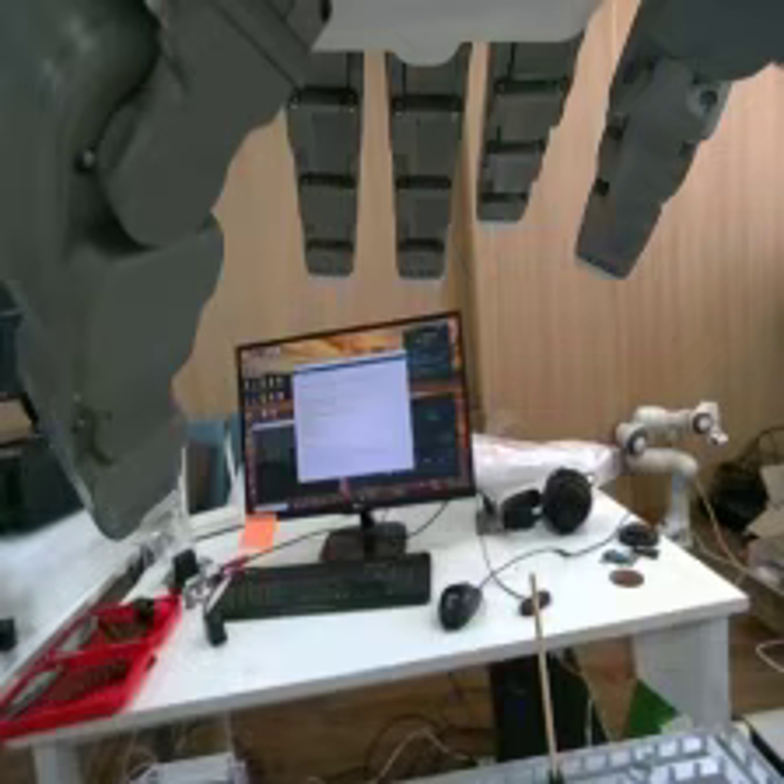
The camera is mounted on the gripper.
The distance from the camera to the monitor located at x=362, y=421 is 1.104 m.
Measured along its longest side, the monitor located at x=362, y=421 is about 0.521 m.
